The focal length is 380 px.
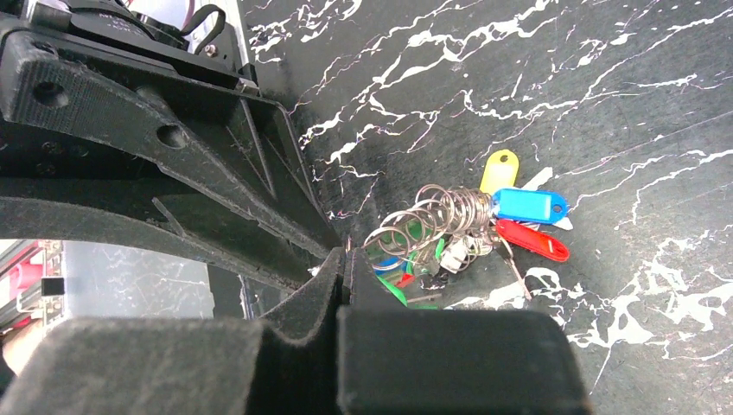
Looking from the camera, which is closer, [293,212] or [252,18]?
[293,212]

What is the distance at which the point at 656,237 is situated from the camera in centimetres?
21.8

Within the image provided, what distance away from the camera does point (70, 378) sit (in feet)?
0.10

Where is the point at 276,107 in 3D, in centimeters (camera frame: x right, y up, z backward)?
(-4.3, 5.0, -17.9)

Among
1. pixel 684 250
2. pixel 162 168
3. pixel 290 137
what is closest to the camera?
pixel 162 168

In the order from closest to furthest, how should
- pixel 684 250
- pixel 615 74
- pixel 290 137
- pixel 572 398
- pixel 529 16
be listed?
pixel 572 398
pixel 290 137
pixel 684 250
pixel 615 74
pixel 529 16

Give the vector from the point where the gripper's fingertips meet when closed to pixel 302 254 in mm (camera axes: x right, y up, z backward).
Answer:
(-24, -4, -39)

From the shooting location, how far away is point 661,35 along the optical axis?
9.00 inches

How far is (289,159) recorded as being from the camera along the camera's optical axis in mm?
176

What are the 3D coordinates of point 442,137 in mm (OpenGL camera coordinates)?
(60, 59, -296)

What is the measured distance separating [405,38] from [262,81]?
7.00 inches

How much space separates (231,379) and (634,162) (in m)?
0.27

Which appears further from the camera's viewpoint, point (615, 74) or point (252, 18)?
point (252, 18)

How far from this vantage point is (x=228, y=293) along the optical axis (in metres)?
0.40

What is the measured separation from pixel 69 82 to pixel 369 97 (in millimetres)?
257

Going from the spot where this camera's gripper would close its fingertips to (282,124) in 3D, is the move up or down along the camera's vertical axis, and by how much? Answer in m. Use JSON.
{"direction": "up", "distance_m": 0.059}

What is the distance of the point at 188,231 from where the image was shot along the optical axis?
0.501 ft

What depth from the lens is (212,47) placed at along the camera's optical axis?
0.46 metres

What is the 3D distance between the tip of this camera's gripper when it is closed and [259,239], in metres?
0.05

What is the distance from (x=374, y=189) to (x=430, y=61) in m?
0.12

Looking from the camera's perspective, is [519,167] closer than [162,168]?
No

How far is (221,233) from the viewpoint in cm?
16.4

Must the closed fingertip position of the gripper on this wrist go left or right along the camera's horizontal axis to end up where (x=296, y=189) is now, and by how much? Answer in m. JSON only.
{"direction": "left", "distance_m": 0.024}

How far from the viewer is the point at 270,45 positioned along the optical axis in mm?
418

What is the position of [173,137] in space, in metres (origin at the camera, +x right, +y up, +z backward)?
(-0.067, 0.026, -0.129)

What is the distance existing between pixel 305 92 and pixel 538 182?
0.24m

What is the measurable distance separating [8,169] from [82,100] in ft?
0.14
